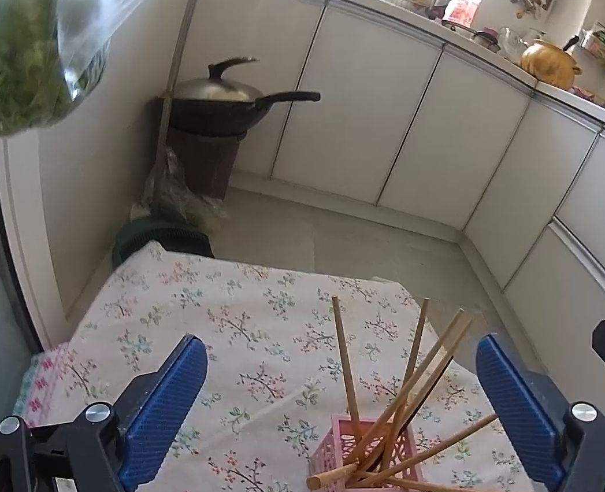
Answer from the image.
Question: The point at column 173, row 329 and the point at column 296, row 232: which is further from the camera?
Answer: The point at column 296, row 232.

Question: The floral tablecloth at column 227, row 328 and the point at column 193, row 72: which is further from the camera?
Answer: The point at column 193, row 72.

Question: The point at column 560, row 36 and the point at column 433, row 65: which is further from the camera?
Answer: The point at column 560, row 36.

Question: The point at column 280, row 85 and the point at column 531, row 321: which is further from the camera?
Answer: The point at column 280, row 85.

Question: Not the pixel distance, the real one: how far is the floral tablecloth at column 227, row 328 from the point at column 193, row 72? Round it.
Answer: About 90 centimetres.

